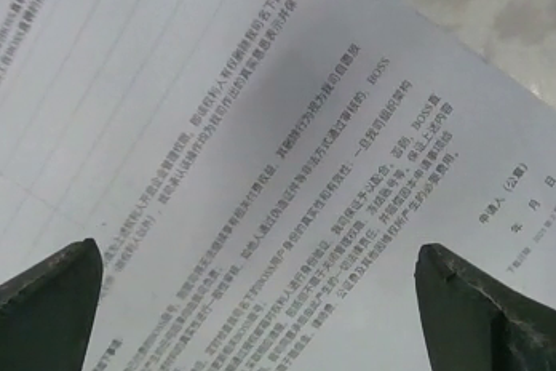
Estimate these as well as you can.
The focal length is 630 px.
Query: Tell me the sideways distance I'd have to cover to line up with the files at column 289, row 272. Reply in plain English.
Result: Approximately 1.0 cm right.
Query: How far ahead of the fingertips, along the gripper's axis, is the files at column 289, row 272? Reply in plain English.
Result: About 3.6 cm.
